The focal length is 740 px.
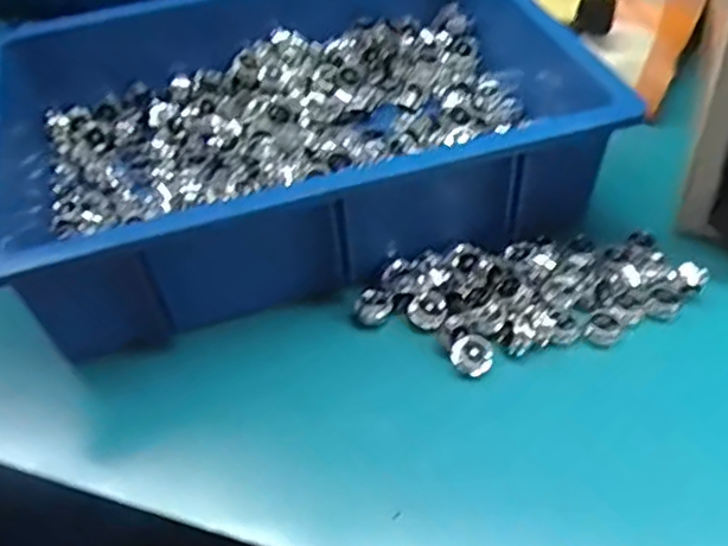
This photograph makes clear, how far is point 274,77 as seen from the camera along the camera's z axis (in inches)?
27.99

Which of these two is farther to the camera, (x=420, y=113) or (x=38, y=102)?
(x=38, y=102)

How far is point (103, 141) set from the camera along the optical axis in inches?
30.54

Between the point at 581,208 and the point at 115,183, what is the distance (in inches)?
16.17

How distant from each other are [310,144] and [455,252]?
16.6 centimetres

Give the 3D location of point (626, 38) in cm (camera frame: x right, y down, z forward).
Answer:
(23.4, -20.9, 66.3)

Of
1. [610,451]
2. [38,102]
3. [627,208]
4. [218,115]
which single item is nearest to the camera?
[610,451]

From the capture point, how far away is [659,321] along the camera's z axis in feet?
1.651

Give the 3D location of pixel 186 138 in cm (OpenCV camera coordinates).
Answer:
(-16.9, -12.9, 71.0)

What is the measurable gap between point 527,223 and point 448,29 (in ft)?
0.883

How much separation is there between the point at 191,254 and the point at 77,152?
0.325 meters

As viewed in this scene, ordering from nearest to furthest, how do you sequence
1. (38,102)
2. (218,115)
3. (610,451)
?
(610,451), (218,115), (38,102)

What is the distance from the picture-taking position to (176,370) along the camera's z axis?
586mm

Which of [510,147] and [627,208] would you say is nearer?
[510,147]

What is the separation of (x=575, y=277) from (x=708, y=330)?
0.093 metres

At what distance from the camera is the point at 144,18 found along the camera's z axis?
85.6 centimetres

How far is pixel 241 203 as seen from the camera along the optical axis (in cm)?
47.7

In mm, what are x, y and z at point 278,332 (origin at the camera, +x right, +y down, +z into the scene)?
(-65, 45, 560)

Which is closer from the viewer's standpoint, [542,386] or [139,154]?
[542,386]

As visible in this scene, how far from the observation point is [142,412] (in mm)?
599

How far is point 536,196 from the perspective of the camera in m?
0.529

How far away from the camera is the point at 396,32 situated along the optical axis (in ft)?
2.395

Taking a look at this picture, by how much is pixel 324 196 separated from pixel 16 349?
0.324 metres
